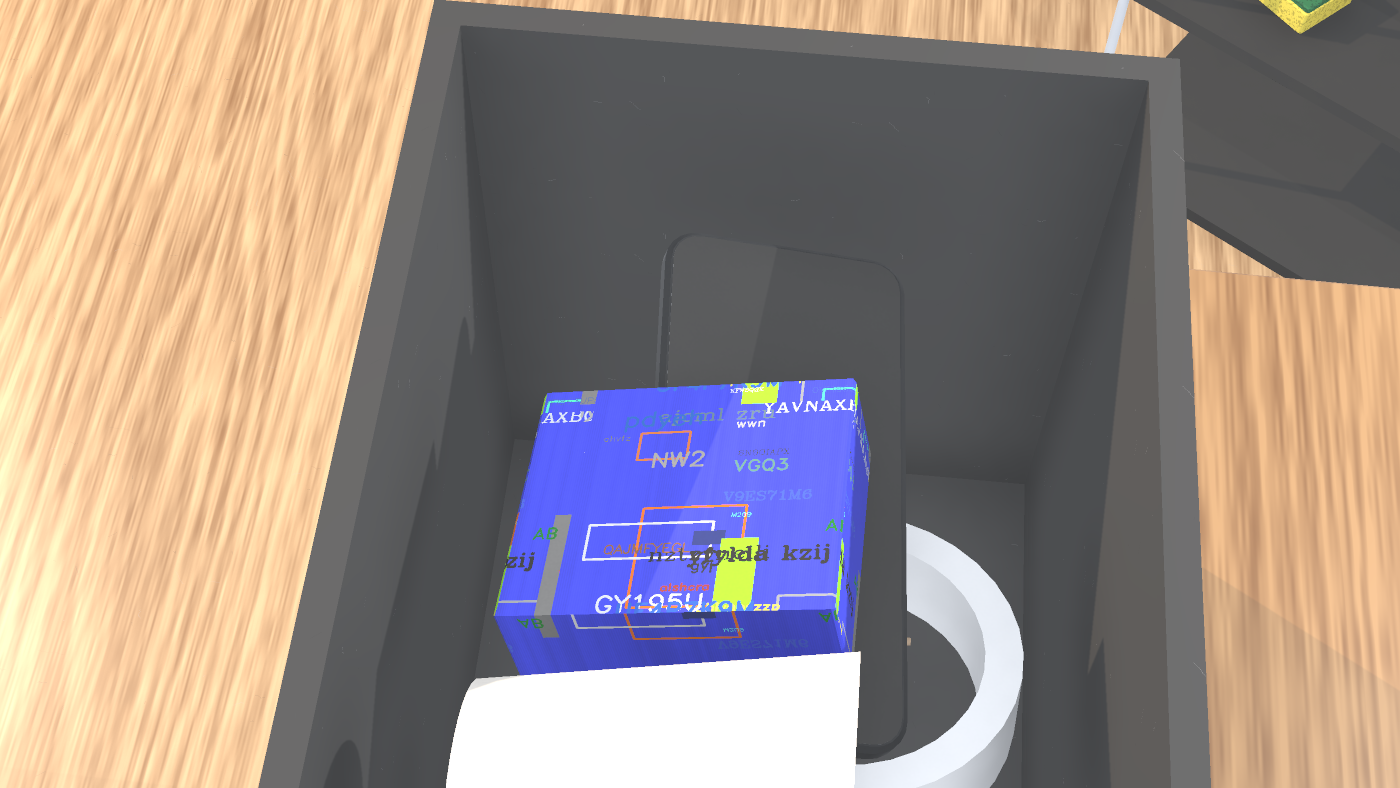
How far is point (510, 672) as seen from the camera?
2.190ft

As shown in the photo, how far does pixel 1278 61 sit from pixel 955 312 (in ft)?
3.631

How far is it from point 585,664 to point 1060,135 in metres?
0.195

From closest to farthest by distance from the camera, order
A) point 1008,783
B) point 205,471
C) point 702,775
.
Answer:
point 702,775, point 1008,783, point 205,471

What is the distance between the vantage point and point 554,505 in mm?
507

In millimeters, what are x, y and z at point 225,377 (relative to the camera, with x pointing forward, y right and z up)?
(1721, -410, 14)

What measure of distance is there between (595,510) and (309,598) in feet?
0.288

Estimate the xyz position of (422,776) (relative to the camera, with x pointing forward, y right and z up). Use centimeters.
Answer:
(57.7, -8.0, -11.1)

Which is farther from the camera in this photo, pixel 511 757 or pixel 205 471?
pixel 205 471

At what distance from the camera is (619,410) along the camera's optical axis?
52.6 centimetres

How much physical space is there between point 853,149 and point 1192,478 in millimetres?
151

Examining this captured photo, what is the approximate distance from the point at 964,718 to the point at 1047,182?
0.512 feet

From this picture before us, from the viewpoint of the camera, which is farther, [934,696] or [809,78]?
[934,696]

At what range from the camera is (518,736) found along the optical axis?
1.419 feet

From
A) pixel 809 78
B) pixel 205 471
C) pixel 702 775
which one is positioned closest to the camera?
pixel 702 775

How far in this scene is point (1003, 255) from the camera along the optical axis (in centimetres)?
59.5

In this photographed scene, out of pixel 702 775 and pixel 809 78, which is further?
pixel 809 78

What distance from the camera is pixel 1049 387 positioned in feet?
2.145

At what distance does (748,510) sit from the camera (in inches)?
19.42

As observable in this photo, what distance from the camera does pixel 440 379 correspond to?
549 millimetres

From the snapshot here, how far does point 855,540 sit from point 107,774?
45.94 inches

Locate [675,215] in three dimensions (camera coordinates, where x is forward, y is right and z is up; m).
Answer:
(0.594, -0.007, 0.053)

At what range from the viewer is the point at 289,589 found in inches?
63.54
